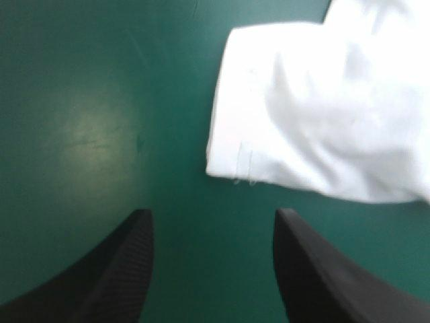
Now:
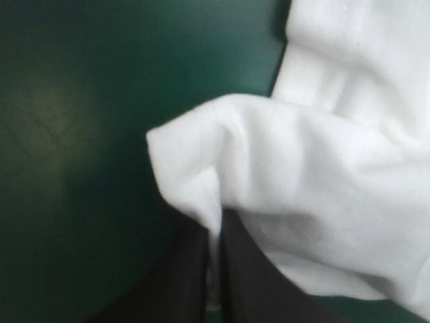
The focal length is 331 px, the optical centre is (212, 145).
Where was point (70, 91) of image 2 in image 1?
[173, 30]
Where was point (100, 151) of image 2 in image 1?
[188, 73]
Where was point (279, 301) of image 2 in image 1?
on the gripper
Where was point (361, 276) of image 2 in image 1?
[372, 177]
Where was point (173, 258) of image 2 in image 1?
on the gripper
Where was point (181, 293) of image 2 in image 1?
on the gripper
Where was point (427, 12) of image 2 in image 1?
out of view
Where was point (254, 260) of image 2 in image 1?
on the gripper
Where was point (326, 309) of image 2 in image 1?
on the gripper
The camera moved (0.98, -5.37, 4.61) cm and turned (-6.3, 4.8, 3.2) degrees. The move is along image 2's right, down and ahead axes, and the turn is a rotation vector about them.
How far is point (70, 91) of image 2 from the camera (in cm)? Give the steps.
Same point in image 1: (173, 30)
Lens distortion: small
Without the rotation = (173, 30) rotated by (6.3, -4.8, -3.2) degrees = (134, -11)
Disparity in y = -11 - 91 = -102 px
Pixels from centre = -11 - 145 = -156 px
Depth = (focal length × move down - pixels from centre × move ahead) / disparity = (331 × (-5.37) - (-156) × 4.61) / (-102) = (-1777.47 - (-719.16)) / (-102) = -1058.31 / (-102) = 10.4 cm
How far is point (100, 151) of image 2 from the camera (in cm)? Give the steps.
Same point in image 1: (188, 73)
Lens distortion: small
Without the rotation = (188, 73) rotated by (6.3, -4.8, -3.2) degrees = (153, 35)
Disparity in y = 35 - 151 = -116 px
Pixels from centre = 35 - 145 = -110 px
Depth = (focal length × move down - pixels from centre × move ahead) / disparity = (331 × (-5.37) - (-110) × 4.61) / (-116) = (-1777.47 - (-507.1)) / (-116) = -1270.37 / (-116) = 11.0 cm
